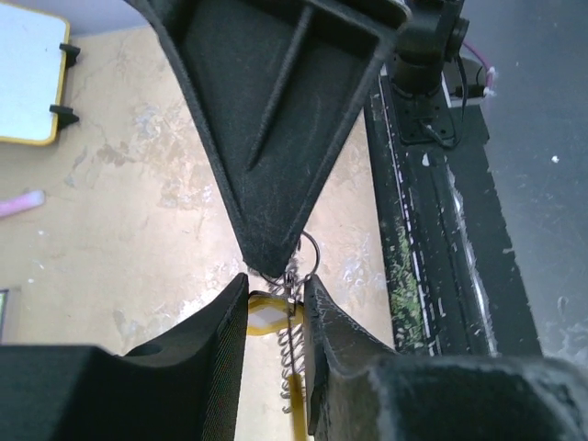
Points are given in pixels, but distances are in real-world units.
Straight-line distance, the spot at pixel [550, 97] to the spot at pixel [366, 254]: 33.0 cm.
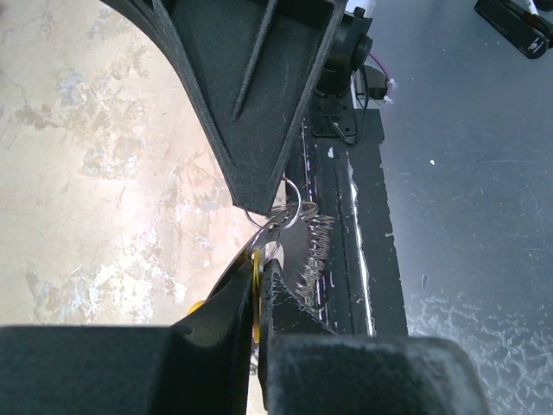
Straight-line distance, the spot at pixel [129, 141] to the spot at pixel [272, 281]: 46.8 cm.
